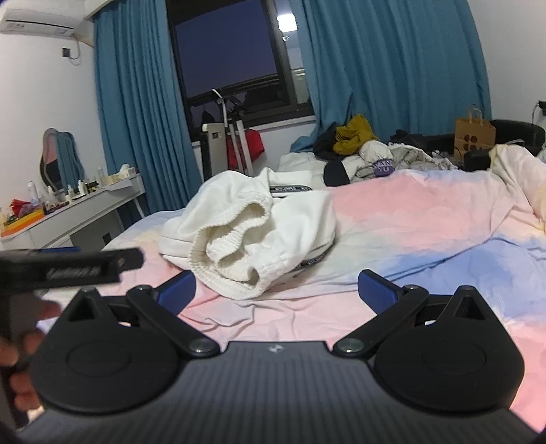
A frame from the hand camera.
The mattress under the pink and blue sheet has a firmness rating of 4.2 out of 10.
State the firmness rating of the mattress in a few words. 4.2 out of 10
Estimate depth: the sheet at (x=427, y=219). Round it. approx. 0.5 metres
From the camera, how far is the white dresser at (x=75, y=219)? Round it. approx. 1.2 metres
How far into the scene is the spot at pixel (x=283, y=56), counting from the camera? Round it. approx. 1.7 metres
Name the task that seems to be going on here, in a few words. handling or folding laundry
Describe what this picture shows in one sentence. Black gripper fingers reach over a bed with a pink and blue sheet, where a crumpled pale cloth lies in front of a window with blue curtains.
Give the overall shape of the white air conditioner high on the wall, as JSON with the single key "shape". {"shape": "rectangular"}
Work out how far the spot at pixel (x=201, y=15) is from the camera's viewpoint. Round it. approx. 1.6 metres
